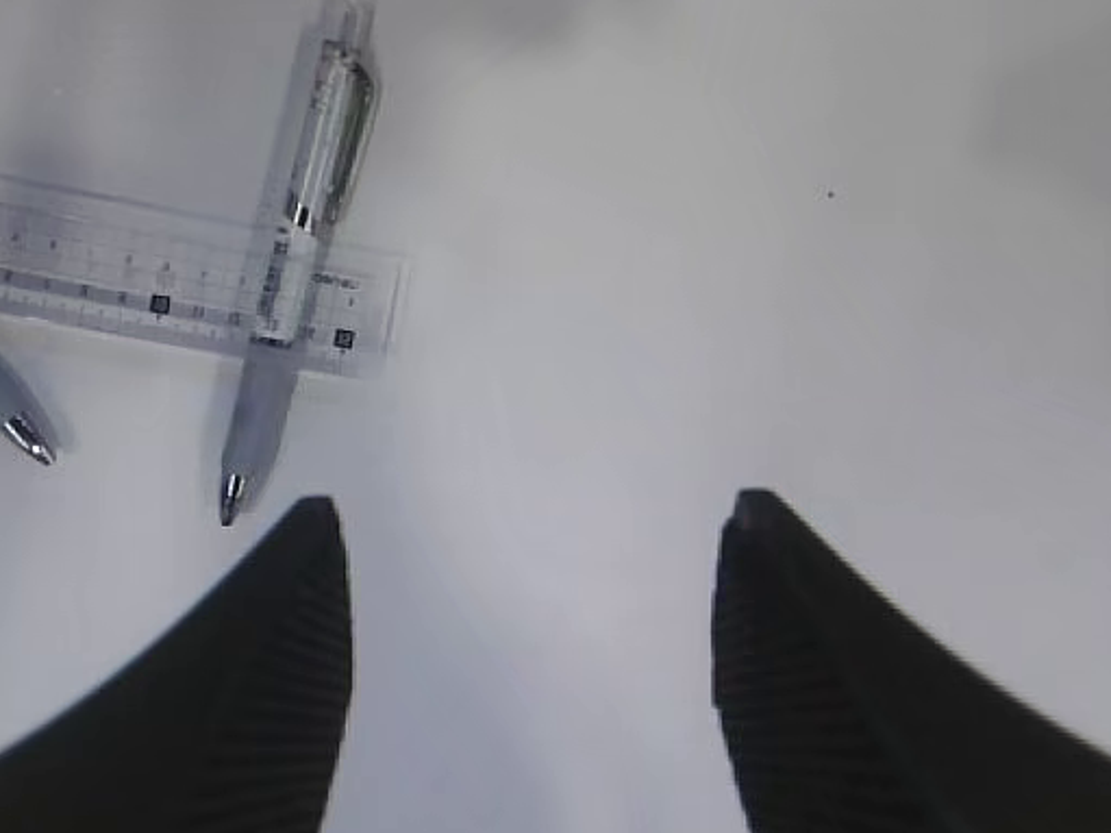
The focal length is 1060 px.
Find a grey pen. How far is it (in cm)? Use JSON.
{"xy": [333, 135], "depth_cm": 29.2}
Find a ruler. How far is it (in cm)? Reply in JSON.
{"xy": [64, 255], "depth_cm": 28.8}
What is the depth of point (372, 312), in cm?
30.7
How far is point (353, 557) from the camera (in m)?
0.314
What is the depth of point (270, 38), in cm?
29.8
